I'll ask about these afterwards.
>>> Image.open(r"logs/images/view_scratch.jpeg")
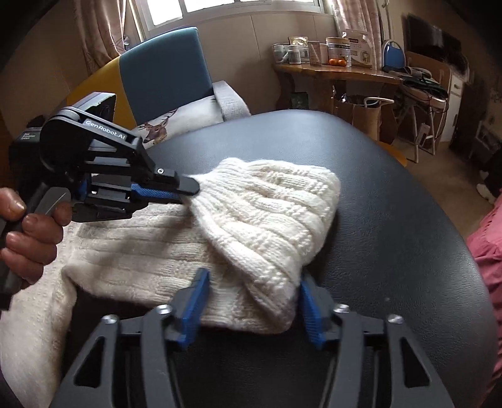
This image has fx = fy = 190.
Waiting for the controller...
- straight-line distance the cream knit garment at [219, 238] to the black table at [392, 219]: 14.2cm
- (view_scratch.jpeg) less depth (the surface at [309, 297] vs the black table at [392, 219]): The surface at [309, 297]
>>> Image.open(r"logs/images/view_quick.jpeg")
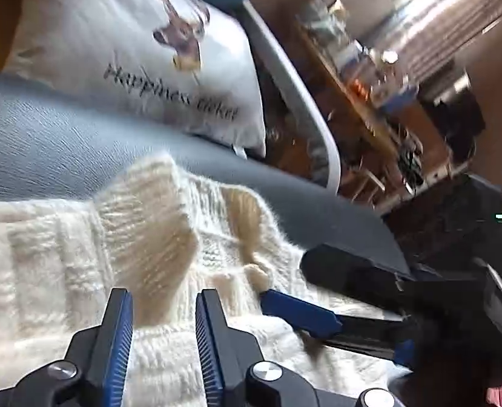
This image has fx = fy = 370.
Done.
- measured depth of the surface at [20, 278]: 11.4cm
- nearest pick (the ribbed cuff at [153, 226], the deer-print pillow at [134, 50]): The ribbed cuff
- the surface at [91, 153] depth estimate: 19.3cm
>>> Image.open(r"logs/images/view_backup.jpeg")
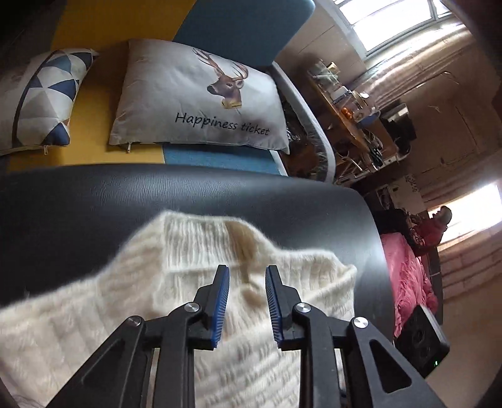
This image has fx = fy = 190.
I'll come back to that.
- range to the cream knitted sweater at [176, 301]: 11.3cm
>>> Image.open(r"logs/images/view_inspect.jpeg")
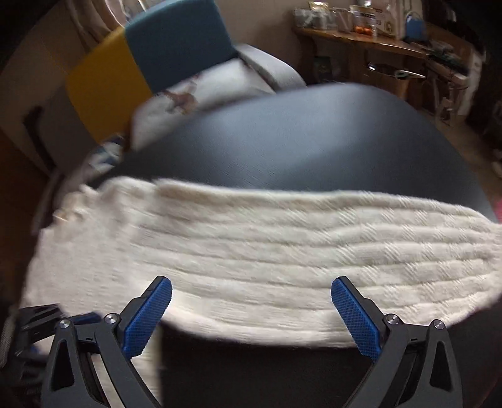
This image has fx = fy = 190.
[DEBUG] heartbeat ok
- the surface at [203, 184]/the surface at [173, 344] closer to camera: The surface at [173, 344]
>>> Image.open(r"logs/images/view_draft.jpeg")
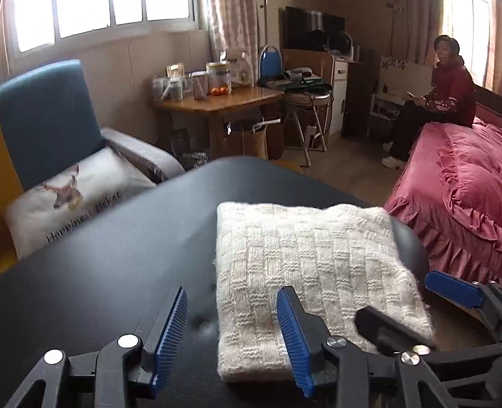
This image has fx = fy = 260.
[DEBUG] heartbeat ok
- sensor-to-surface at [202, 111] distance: 100.1cm
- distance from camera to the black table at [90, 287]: 33.4cm
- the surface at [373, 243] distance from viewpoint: 28.8cm
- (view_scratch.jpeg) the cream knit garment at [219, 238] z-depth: 12.2cm
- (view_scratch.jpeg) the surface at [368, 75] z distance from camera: 49.0cm
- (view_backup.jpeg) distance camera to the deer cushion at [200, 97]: 35.6cm
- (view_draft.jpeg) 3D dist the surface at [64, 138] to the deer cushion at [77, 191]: 26.1cm
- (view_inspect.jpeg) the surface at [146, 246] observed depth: 17.3cm
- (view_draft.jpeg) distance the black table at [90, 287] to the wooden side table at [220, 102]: 96.4cm
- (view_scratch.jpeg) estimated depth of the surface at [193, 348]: 10.2cm
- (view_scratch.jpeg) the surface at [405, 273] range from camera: 10.3cm
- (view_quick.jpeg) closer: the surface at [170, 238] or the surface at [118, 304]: The surface at [118, 304]
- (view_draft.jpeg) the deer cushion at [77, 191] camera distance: 67.1cm
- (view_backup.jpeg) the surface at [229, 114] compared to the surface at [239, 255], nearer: The surface at [239, 255]
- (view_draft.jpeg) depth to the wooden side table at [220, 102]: 109.0cm
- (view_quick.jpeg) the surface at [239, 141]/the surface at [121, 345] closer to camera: The surface at [121, 345]
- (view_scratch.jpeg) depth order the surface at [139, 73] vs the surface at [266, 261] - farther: The surface at [139, 73]
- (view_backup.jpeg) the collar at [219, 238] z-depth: 15.8cm
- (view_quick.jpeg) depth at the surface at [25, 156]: 15.6cm
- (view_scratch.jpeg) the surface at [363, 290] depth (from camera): 10.5cm
